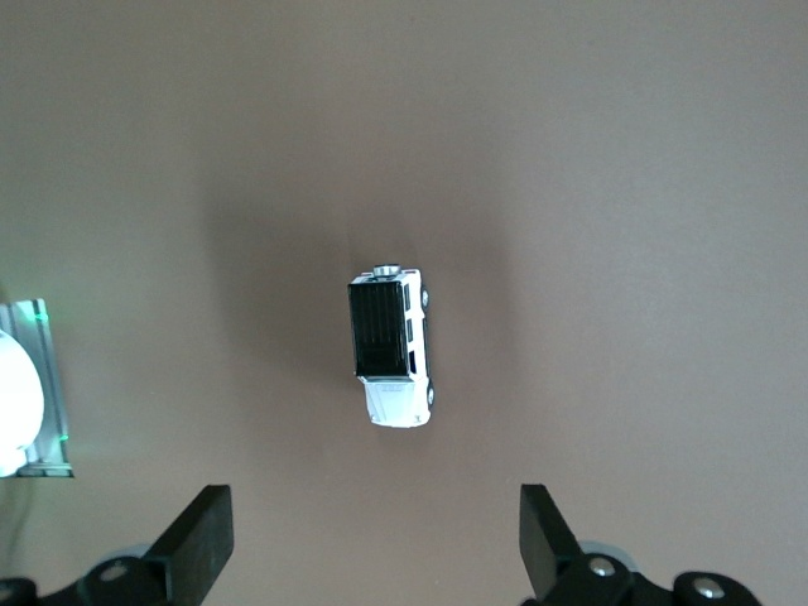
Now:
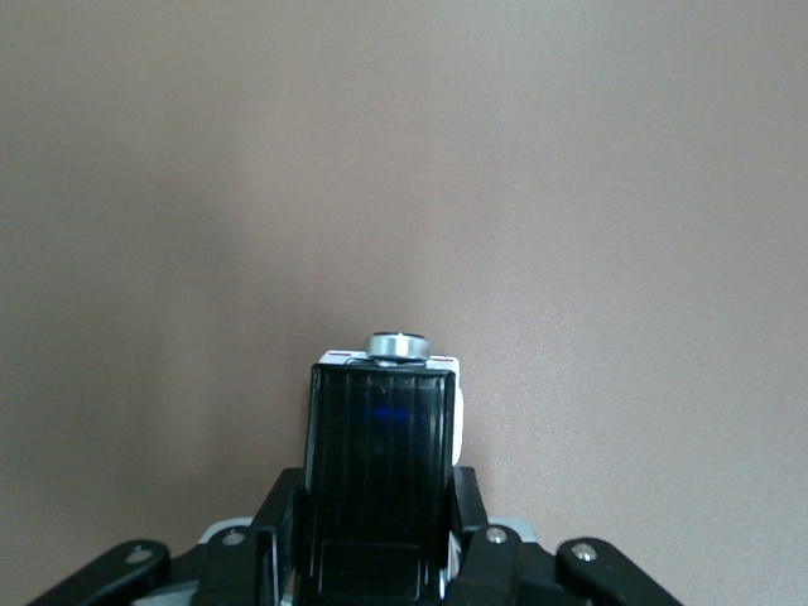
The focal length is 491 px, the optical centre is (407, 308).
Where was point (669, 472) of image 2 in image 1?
[543, 278]
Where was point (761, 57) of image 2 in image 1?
[574, 21]
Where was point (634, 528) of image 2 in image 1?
[528, 307]
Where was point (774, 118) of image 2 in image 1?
[585, 60]
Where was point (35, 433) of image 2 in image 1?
[264, 316]
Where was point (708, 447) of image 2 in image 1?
[562, 262]
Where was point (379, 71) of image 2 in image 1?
[360, 101]
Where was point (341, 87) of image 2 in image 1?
[344, 117]
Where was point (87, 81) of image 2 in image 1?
[229, 150]
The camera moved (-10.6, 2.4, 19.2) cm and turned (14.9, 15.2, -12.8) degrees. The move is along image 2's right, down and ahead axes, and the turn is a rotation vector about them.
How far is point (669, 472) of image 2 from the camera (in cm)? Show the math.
Same point in image 1: (543, 278)
Lens distortion: small
Without the rotation = (543, 278) rotated by (-14.9, -15.2, 12.8) degrees = (400, 422)
Parallax in x = 400 - 669 = -269 px
Pixels from centre = 400 - 407 = -7 px
Depth = (focal length × move right - pixels from centre × move ahead) / parallax = (491 × (-10.6) - (-7) × 19.2) / (-269) = (-5204.6 - (-134.4)) / (-269) = -5070.2 / (-269) = 18.8 cm
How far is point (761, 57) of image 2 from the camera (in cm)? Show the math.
Same point in image 1: (574, 21)
Lens distortion: small
Without the rotation = (574, 21) rotated by (-14.9, -15.2, 12.8) degrees = (466, 207)
Parallax in x = 466 - 761 = -295 px
Pixels from centre = 466 - 407 = 59 px
Depth = (focal length × move right - pixels from centre × move ahead) / parallax = (491 × (-10.6) - 59 × 19.2) / (-295) = (-5204.6 - 1132.8) / (-295) = -6337.4 / (-295) = 21.5 cm
